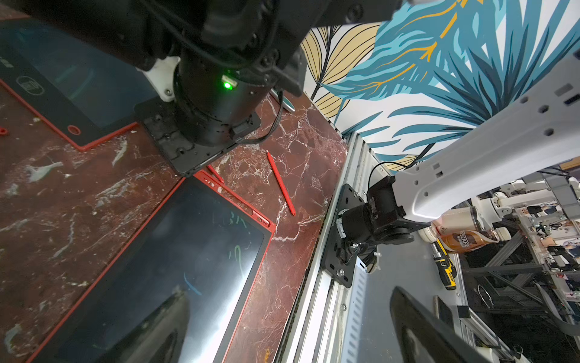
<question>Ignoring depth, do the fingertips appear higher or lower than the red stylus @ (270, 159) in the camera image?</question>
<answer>Lower</answer>
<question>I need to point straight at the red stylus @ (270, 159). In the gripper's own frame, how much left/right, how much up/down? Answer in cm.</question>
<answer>3.3 centimetres left; 4.4 centimetres down</answer>
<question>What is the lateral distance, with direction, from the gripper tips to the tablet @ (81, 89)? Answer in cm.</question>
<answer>23.0 centimetres left</answer>
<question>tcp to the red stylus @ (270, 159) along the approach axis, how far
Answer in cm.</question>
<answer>Approx. 27.7 centimetres</answer>
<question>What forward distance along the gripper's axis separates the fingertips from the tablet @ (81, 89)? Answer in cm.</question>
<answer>Approx. 18.1 centimetres</answer>
